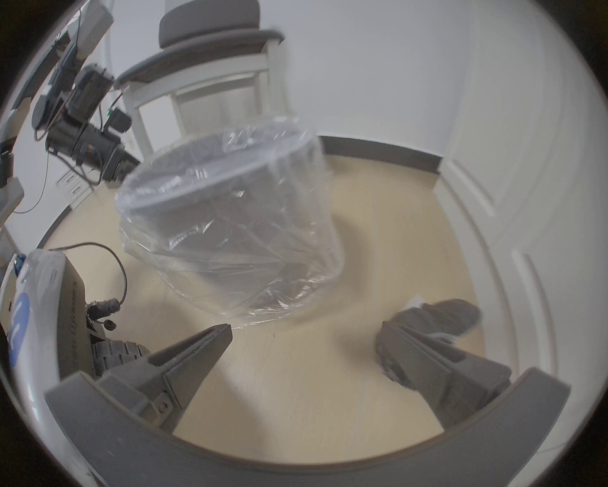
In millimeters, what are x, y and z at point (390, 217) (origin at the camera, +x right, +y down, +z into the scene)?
(246, -76, 432)

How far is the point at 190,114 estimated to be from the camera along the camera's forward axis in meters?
0.503

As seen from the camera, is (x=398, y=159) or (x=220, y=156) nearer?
(x=220, y=156)

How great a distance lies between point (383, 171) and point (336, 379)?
2.438 feet

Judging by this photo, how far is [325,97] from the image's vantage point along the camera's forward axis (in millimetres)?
566

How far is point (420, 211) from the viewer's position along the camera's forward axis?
0.451 m

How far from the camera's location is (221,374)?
0.649ft

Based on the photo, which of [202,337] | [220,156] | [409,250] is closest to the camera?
[202,337]

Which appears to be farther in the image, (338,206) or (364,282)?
(338,206)

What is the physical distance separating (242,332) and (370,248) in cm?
31.5

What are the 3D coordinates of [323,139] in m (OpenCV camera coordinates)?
(0.094, -0.511, 0.711)

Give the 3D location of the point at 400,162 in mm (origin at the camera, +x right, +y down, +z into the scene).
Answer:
(472, -398, 678)

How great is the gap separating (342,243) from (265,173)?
0.296 meters

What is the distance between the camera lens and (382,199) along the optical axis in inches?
19.35

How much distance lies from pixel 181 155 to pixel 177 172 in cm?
3.1

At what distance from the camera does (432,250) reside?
350 mm

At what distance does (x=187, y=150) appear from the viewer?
0.659 ft

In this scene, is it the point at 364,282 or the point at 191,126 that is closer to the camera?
the point at 364,282

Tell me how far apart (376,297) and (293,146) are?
280 mm

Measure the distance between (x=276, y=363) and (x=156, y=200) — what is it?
0.836 ft

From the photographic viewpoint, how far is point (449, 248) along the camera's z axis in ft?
1.151

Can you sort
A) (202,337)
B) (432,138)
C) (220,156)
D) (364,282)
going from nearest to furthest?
(202,337), (220,156), (364,282), (432,138)

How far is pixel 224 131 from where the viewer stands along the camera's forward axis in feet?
0.730
